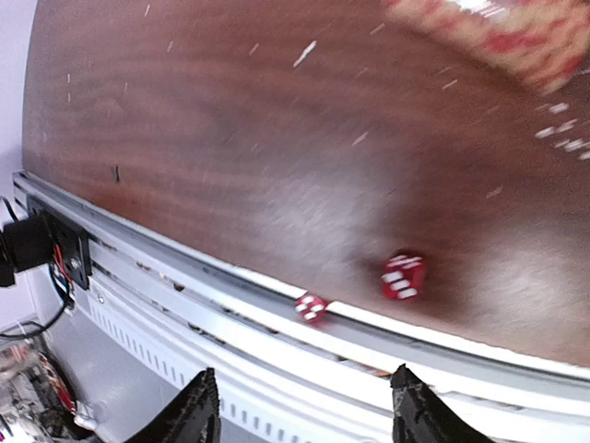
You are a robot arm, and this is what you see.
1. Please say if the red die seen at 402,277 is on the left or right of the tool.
right
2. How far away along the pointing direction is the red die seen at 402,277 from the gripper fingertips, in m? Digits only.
0.043
